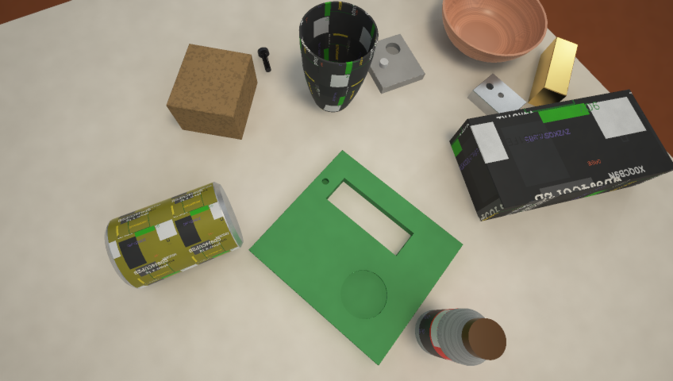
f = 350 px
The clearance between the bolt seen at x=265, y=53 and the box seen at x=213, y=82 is 2cm.
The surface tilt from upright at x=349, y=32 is 5 degrees.
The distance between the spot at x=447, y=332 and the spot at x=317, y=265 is 15cm.
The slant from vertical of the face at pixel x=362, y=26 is 2 degrees.
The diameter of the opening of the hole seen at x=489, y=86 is 1cm.
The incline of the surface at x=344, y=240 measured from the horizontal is 0 degrees.
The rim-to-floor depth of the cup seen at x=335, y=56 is 11cm.
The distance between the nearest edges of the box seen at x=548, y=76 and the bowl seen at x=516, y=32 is 2cm.
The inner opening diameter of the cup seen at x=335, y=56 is 8cm.
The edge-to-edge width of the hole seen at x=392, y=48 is 2cm.
